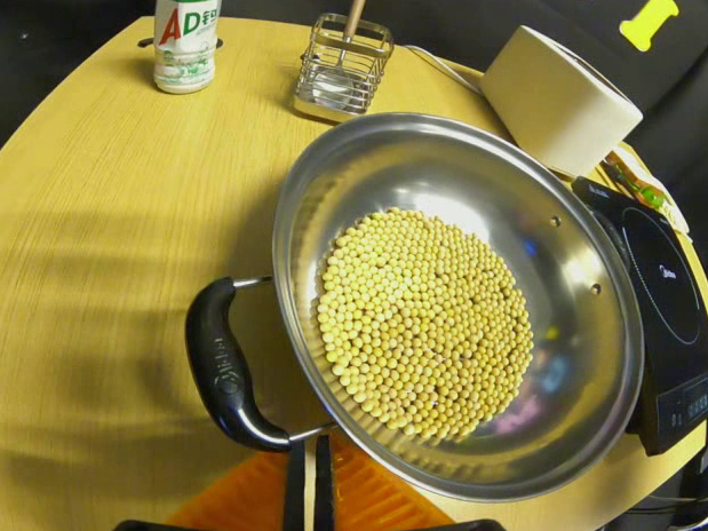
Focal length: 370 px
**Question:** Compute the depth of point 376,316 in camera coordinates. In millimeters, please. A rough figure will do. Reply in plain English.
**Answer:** I'd estimate 230 mm.

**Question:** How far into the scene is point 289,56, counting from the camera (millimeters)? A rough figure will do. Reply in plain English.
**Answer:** Approximately 408 mm.

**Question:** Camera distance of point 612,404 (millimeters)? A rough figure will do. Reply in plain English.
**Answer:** 199 mm or so.

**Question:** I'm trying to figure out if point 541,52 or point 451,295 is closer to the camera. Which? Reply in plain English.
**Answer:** It looks like point 451,295 is nearer.

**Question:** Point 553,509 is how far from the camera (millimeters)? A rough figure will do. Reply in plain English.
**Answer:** The depth is 198 mm.

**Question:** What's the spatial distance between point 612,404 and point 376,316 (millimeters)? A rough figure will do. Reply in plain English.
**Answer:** Estimated: 194 mm.

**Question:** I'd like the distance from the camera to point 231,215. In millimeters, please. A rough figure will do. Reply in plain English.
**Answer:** Looks like 248 mm.

